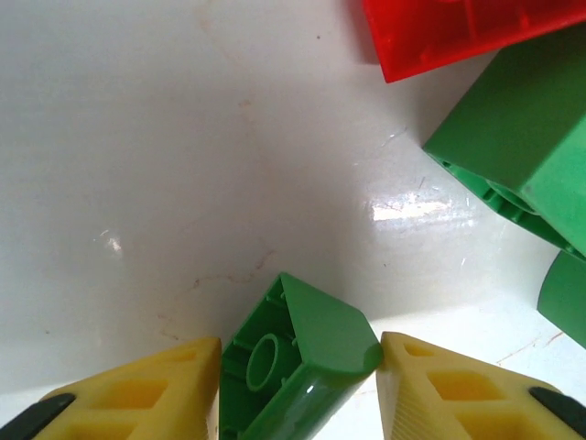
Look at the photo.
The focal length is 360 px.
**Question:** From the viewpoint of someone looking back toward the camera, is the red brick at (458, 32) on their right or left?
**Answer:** Left

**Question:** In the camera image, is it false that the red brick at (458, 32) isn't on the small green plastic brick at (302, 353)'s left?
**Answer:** No

